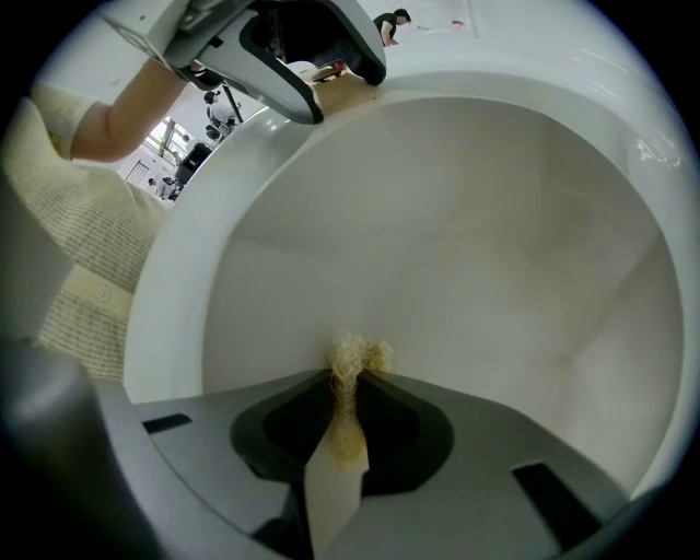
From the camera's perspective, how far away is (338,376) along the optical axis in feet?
0.335

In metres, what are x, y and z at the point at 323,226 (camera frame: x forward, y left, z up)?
(0.104, 0.015, 0.037)

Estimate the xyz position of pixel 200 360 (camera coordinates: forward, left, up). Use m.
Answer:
(0.076, 0.089, -0.047)

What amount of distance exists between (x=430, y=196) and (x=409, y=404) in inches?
5.05

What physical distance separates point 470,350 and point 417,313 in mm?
48

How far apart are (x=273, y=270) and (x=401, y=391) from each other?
9.6 cm

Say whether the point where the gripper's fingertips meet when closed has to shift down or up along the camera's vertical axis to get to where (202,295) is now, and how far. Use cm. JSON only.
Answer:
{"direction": "up", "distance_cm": 4.6}

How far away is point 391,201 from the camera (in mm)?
109

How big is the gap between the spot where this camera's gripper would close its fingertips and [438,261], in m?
0.104

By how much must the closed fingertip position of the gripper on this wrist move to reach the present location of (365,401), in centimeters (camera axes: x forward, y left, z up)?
(-1.7, -1.9, -2.0)

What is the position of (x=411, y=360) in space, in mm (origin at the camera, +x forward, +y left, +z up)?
(107, -46, -54)

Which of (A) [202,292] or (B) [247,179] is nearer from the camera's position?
(A) [202,292]

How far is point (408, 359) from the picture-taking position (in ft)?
0.354

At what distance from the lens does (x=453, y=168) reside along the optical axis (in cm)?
9.0

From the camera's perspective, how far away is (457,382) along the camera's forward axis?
0.093 meters

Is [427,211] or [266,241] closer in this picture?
[266,241]

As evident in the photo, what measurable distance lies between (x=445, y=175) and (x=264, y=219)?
0.404 feet

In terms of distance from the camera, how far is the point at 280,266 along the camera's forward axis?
9.8 centimetres

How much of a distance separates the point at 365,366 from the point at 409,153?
0.149 metres

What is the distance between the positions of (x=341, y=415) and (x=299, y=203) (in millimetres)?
141

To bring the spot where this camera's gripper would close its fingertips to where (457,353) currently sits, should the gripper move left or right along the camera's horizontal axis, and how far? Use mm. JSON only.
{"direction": "right", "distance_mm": 85}

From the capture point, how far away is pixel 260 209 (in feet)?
0.276

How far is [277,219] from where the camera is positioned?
0.295 feet

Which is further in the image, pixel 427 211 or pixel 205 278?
pixel 427 211

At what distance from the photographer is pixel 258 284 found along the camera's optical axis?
0.091 metres
